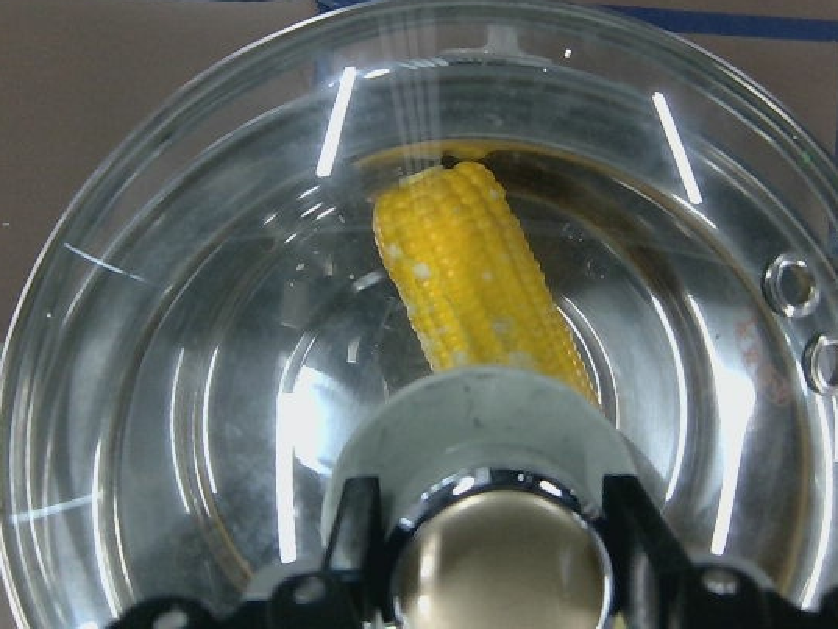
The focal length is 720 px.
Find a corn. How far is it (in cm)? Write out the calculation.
Location: (473, 272)
Endpoints: (414, 329), (541, 269)
Span in the image = sqrt((541 - 414)^2 + (329 - 269)^2) = 140 px
Actual span ≈ 4.7 cm
Distance from the camera = focal length * actual span / span in the image = 720 * 4.7 / 140 = 24.2 cm
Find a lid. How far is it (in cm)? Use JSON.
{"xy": [170, 350], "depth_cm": 21.1}
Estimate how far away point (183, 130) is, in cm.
18.7
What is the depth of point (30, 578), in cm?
18.0
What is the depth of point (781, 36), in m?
0.328
